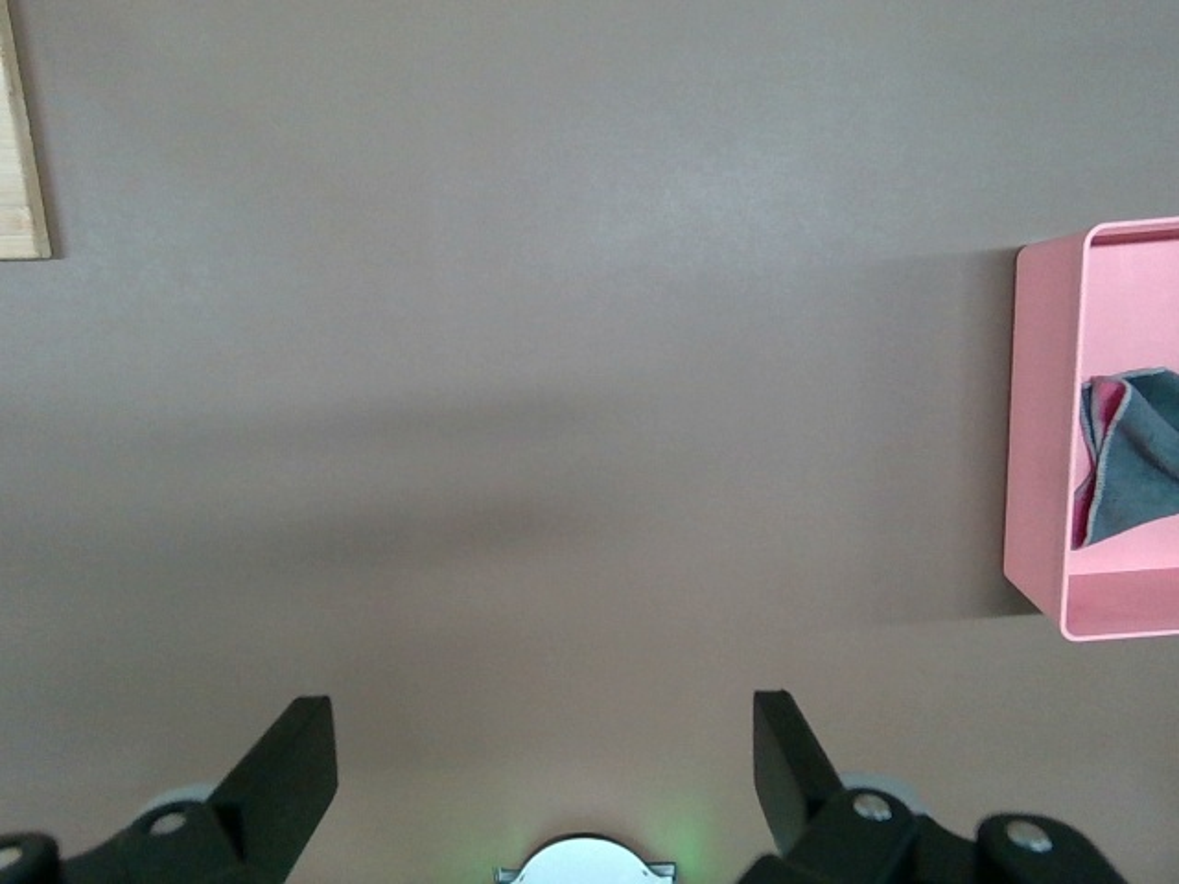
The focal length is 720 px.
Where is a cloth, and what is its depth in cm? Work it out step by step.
Position in the image: (1128, 492)
Opposite edges: (1125, 374), (1125, 529)
Apparent span = 529 - 374 = 155 px
True span ~ 13.8 cm
Depth = focal length * true span / apparent span = 720 * 13.8 / 155 = 64.1 cm
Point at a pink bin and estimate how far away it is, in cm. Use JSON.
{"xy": [1115, 321], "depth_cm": 60.2}
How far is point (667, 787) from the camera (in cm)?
70.9
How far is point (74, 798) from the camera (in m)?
0.723
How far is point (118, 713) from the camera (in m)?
0.701
